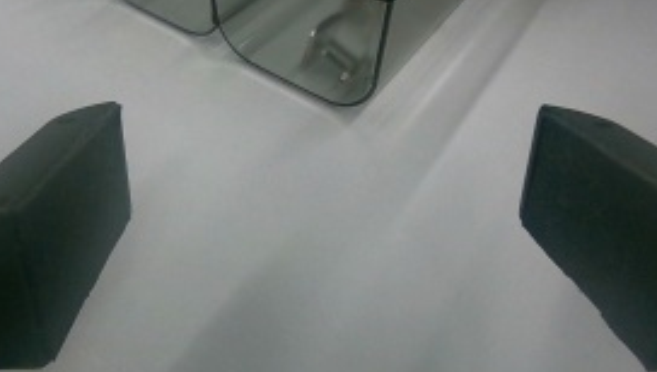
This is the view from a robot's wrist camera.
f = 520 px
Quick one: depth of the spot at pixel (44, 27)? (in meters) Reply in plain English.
Seen from the camera, the spot at pixel (44, 27) lies at a depth of 0.182 meters.
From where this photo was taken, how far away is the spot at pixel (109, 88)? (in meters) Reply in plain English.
The camera is separated from the spot at pixel (109, 88) by 0.165 meters.
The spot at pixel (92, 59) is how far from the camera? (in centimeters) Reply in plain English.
In this image, the depth of the spot at pixel (92, 59) is roughly 17.3 centimeters.
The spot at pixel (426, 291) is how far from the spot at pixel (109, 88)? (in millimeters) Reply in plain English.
The estimated distance from the spot at pixel (426, 291) to the spot at pixel (109, 88) is 116 millimeters.
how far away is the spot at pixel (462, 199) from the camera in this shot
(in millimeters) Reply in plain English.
The distance from the camera to the spot at pixel (462, 199) is 149 millimeters.
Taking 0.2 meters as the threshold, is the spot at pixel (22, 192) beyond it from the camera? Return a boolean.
False
